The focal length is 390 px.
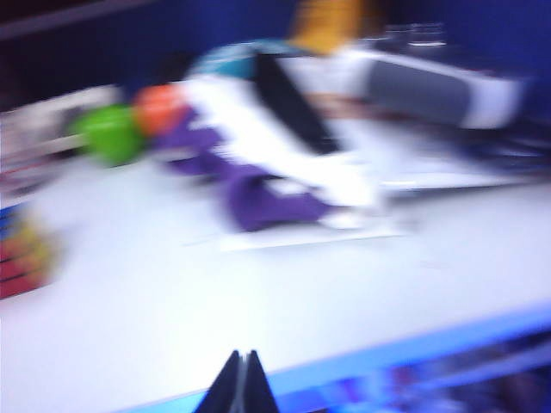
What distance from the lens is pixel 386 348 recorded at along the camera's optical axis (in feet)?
0.782

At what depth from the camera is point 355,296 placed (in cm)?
27.4

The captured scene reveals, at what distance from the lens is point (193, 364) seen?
0.254m

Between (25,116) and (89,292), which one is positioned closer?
(89,292)

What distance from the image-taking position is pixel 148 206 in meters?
0.426

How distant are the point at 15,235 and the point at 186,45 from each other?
46.3 cm

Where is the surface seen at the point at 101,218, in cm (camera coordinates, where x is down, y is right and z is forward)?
(1.4, -19.4, 42.5)

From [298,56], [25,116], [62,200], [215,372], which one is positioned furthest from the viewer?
[25,116]

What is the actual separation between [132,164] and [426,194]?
0.373 m

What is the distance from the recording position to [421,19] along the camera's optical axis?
52.7cm

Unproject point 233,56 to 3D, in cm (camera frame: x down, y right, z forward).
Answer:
(-22.7, -7.1, 59.8)

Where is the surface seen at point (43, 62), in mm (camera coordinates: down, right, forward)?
(-233, -386, 641)

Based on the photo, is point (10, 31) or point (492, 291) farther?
point (10, 31)

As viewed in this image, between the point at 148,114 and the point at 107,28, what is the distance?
0.777 ft

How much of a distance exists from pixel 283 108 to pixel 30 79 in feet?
1.611

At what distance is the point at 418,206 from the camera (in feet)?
1.108

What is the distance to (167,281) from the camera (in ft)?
1.058

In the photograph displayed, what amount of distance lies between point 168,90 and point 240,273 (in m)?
0.308

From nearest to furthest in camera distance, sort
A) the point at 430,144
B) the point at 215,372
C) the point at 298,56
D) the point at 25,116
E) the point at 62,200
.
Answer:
1. the point at 215,372
2. the point at 430,144
3. the point at 62,200
4. the point at 298,56
5. the point at 25,116

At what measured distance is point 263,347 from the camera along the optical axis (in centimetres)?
25.4

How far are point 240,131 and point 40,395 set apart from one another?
0.874ft

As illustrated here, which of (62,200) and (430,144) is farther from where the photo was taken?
(62,200)

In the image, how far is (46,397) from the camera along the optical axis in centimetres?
25.4
